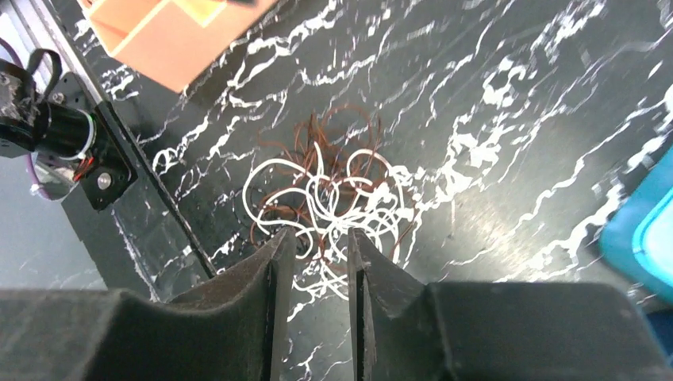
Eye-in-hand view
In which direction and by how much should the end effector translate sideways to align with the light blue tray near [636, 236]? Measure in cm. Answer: In the left-right direction, the light blue tray near [636, 236] is displaced from the claw by 19.8 centimeters to the right.
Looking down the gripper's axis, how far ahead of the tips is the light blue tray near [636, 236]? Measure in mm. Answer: The along-axis distance from the fingertips to the light blue tray near [636, 236] works out to 33 millimeters.
